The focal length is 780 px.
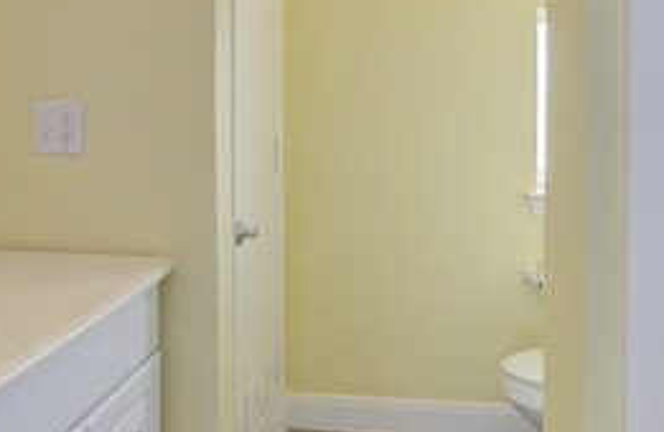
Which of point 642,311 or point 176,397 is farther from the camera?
point 176,397

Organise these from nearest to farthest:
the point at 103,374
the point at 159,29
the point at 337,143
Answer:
the point at 103,374 → the point at 159,29 → the point at 337,143

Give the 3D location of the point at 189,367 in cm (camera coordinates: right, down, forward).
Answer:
(-33, 34, 181)

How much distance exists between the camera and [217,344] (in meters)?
1.80

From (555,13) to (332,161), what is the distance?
51.4 inches

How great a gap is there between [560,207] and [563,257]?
111mm

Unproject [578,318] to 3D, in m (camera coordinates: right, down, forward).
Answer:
(0.46, 0.18, 1.60)

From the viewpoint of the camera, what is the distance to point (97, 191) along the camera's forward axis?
1.76m

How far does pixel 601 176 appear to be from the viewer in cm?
151

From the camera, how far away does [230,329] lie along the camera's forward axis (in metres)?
1.95

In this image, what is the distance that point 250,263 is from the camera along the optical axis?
2325 mm

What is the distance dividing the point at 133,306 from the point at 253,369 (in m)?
0.91

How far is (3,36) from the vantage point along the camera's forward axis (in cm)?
172

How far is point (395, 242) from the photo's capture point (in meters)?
2.99

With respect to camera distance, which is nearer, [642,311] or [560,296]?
[642,311]

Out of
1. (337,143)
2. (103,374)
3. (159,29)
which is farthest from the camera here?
(337,143)

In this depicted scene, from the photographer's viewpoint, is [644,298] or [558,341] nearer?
[644,298]

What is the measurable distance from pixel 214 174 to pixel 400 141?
1312 mm

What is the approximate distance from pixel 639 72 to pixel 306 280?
70.7 inches

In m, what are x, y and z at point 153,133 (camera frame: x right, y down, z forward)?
(-0.41, -0.19, 1.73)

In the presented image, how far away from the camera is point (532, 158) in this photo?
292cm

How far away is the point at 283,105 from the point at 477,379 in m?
1.23

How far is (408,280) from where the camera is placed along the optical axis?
3.01m
